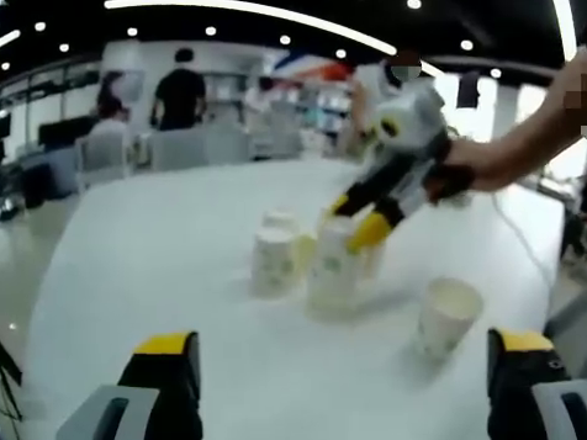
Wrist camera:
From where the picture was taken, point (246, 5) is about 270.6 cm away.
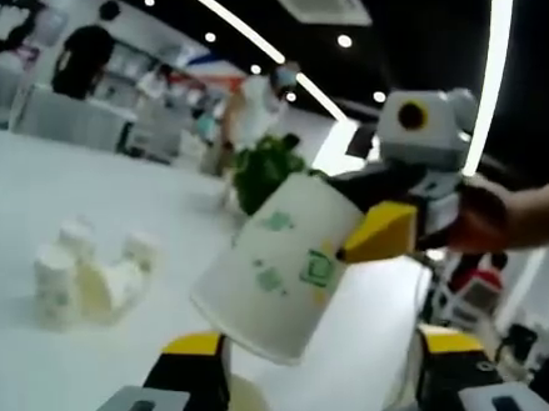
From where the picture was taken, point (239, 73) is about 546.6 cm away.
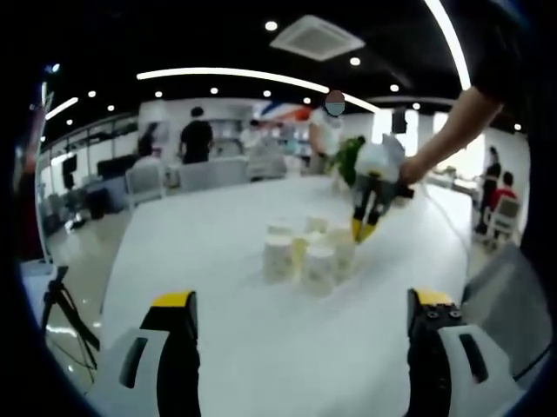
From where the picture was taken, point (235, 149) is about 464.0 cm away.
